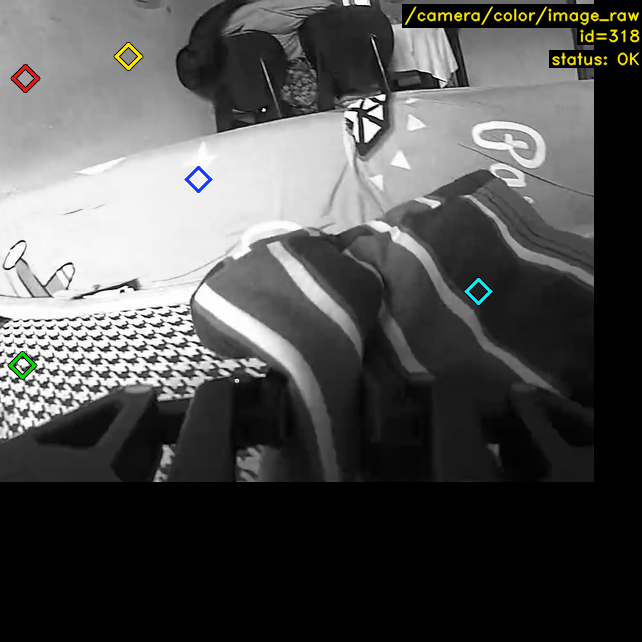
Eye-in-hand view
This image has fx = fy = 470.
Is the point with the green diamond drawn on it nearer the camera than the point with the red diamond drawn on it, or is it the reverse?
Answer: the point with the green diamond drawn on it
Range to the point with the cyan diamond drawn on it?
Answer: 17.3 cm
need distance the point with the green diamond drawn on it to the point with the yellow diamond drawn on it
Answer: 137.7 cm
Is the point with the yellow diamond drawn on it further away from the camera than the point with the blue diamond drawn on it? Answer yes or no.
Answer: yes
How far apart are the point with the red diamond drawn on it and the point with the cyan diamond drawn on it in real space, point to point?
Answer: 138.4 cm
